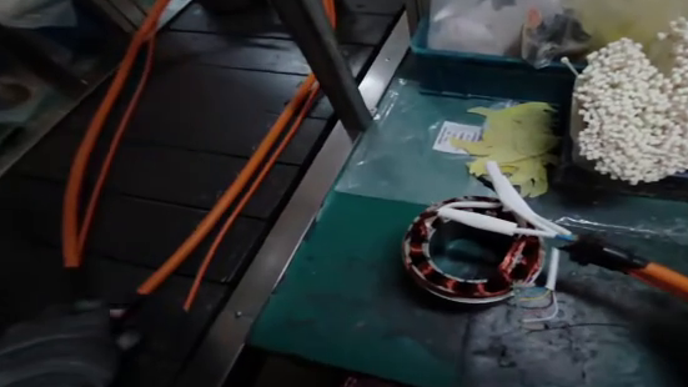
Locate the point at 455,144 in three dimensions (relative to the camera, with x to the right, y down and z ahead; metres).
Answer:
(0.140, -0.081, 0.472)

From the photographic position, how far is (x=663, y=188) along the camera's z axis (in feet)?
1.17

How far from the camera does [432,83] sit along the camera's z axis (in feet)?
1.68

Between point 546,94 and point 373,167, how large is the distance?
0.838 ft

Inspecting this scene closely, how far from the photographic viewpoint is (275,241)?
0.47m

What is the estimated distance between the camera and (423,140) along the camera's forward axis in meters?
0.49

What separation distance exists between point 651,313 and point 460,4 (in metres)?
0.52

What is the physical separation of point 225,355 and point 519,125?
18.28 inches

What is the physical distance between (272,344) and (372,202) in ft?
0.71

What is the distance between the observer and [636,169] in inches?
11.23

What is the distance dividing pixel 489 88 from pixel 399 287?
0.35 meters

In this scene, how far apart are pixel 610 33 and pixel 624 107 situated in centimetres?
14.5

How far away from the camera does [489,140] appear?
0.46 meters

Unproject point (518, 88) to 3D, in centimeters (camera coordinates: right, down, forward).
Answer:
(22.5, -18.1, 47.7)

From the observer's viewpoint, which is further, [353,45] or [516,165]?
[353,45]

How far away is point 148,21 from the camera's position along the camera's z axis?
710 millimetres

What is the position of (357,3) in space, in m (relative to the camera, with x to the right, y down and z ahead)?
(0.029, -0.438, 0.704)

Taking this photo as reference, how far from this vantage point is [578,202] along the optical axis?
388mm

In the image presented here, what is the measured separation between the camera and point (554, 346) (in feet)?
1.04
